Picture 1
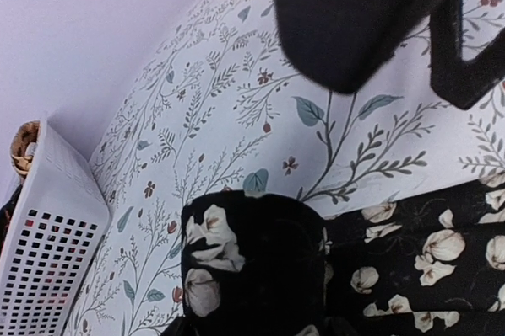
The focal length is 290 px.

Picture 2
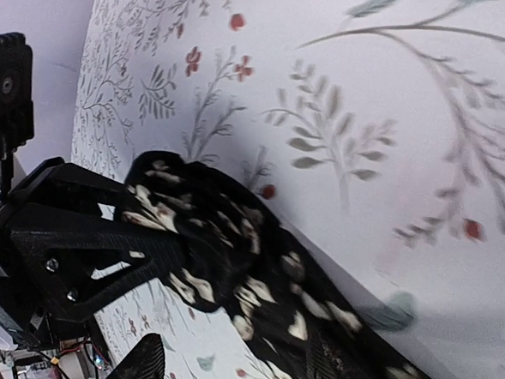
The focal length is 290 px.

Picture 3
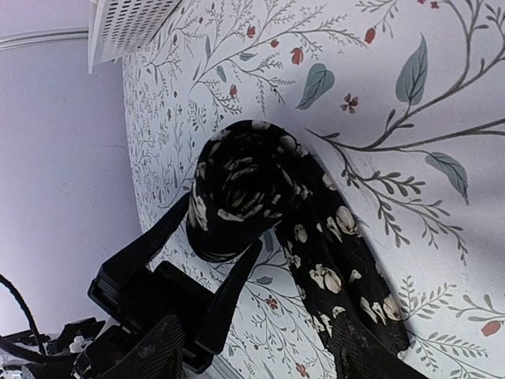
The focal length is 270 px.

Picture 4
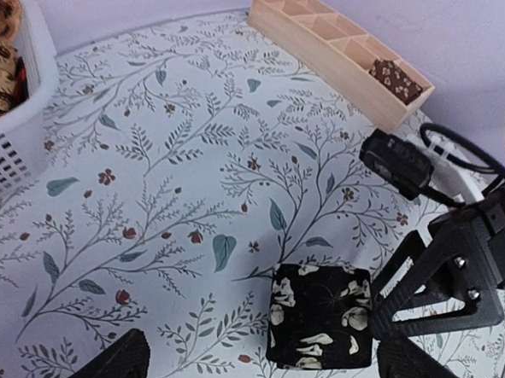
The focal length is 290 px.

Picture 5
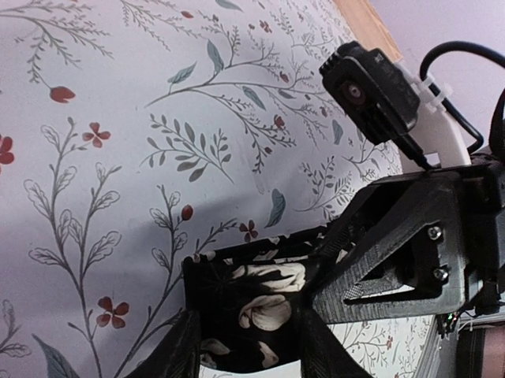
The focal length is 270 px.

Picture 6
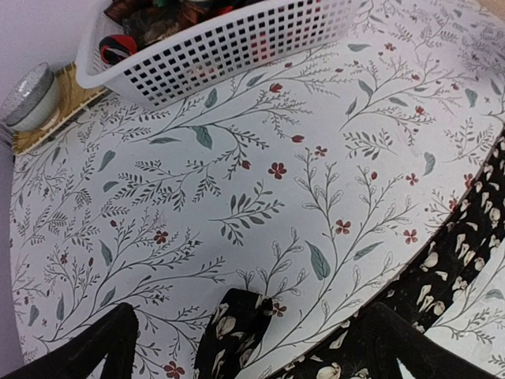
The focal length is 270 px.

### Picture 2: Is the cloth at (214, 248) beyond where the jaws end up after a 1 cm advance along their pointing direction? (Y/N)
Y

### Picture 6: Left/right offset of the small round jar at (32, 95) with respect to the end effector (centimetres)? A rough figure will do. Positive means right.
-31

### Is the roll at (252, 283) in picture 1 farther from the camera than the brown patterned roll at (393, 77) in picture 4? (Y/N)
N

